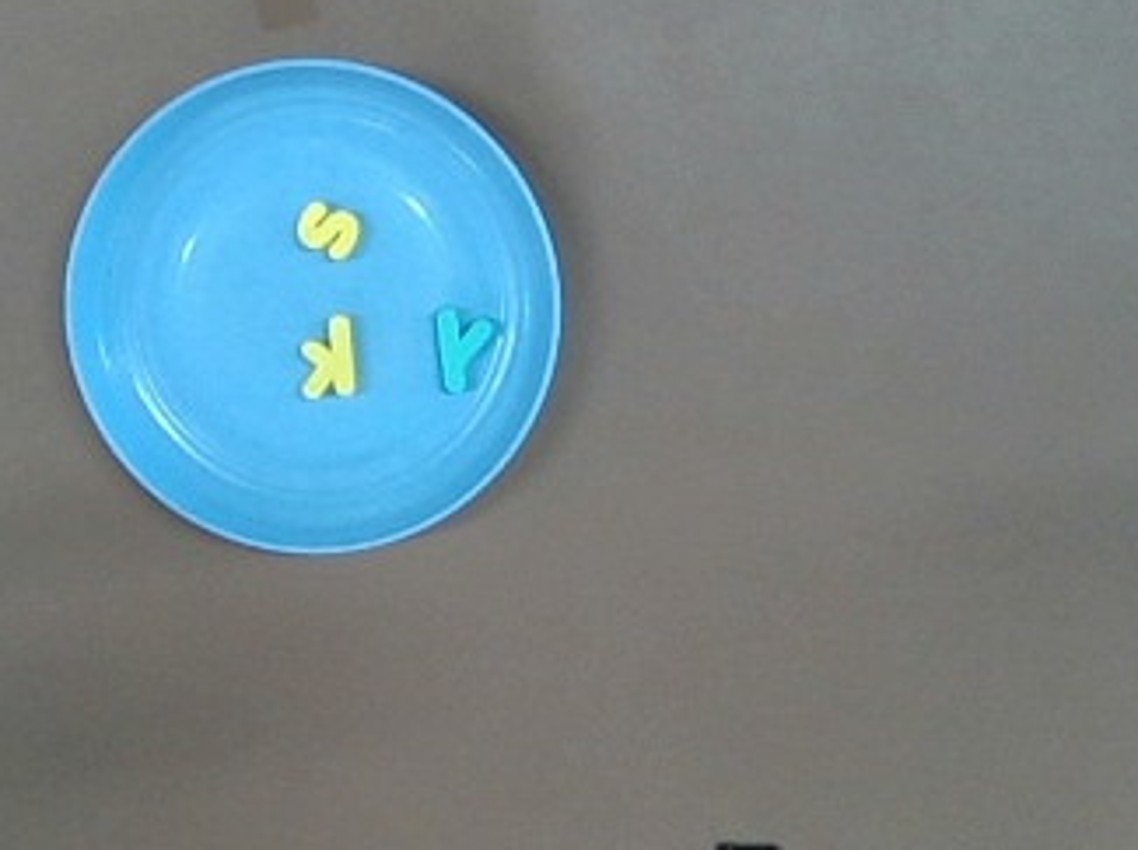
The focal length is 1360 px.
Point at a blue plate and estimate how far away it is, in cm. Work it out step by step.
Position in the image: (152, 445)
Edge pixels: (64, 307), (561, 307)
Span in pixels = 561 - 64 = 497 px
Real span ≈ 19.9 cm
Distance = focal length · real span / span in pixels = 1360 · 19.9 / 497 = 54.5 cm
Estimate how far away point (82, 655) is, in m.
0.584
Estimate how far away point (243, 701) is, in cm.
58.4
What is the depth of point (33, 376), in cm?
57.2
